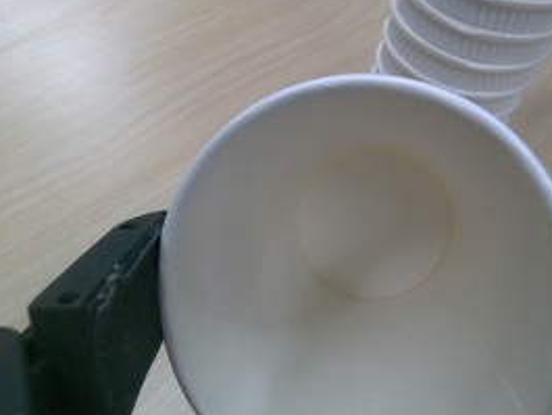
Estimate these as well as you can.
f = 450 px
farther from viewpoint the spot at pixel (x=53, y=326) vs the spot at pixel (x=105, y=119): the spot at pixel (x=105, y=119)
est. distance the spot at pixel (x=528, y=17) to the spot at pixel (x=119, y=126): 237 millimetres
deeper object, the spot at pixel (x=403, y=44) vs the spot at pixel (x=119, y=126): the spot at pixel (x=119, y=126)
